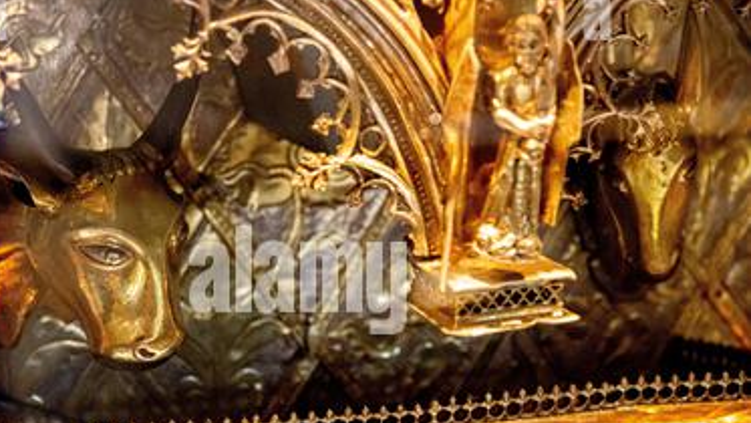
- Out of point (713, 268) and the gilded base platform at pixel (492, 295), which one is the farther away?
= point (713, 268)
- Out of point (282, 258) and the small gilded figure at pixel (520, 142), which one is the farther away?
= point (282, 258)
- Out of point (29, 170) and point (711, 111), which one is the farther away?
= point (711, 111)
